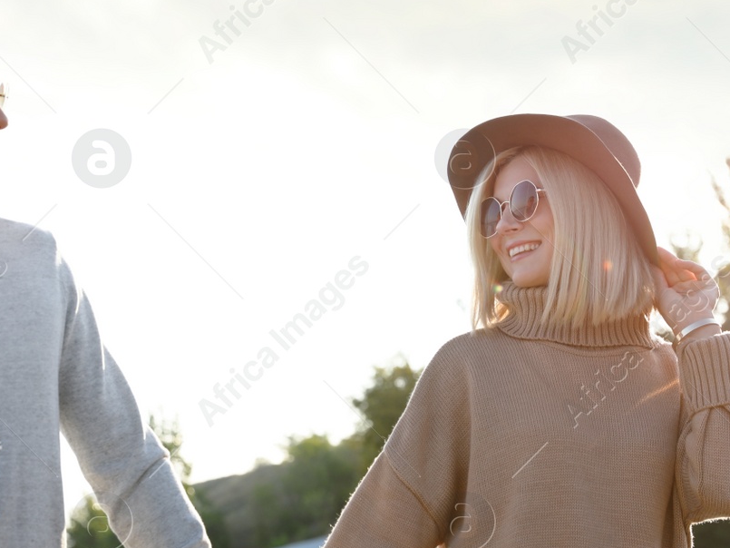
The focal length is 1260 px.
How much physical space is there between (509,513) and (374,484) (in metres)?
0.36

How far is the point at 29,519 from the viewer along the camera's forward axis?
2388mm

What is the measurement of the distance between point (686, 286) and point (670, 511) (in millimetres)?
521

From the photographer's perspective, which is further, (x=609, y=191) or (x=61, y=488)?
(x=609, y=191)

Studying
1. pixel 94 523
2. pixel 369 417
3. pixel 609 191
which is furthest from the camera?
pixel 369 417

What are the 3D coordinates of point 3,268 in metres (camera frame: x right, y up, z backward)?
(-0.76, 0.01, -2.62)

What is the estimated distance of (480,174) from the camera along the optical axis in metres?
3.10

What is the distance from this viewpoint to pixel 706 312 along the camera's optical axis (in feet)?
9.38

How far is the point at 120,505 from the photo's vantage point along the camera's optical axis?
283 cm

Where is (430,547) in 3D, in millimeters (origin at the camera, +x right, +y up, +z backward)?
(147, -617, -2825)

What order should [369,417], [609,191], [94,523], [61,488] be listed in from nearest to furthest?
[61,488] → [609,191] → [94,523] → [369,417]

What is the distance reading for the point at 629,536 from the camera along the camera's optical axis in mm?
2605

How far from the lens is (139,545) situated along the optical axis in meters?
2.79

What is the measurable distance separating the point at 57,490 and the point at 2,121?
828 millimetres

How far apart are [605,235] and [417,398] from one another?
0.56m

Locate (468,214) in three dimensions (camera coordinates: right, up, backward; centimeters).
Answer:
(25, 14, -310)

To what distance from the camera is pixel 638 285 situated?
2862mm

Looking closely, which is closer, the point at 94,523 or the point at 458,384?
the point at 458,384

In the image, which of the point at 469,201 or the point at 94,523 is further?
the point at 94,523

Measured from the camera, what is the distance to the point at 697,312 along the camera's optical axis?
2.86m

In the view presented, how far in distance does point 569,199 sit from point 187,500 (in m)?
1.12

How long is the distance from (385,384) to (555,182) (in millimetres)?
40468

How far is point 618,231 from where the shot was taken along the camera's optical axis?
2.88m
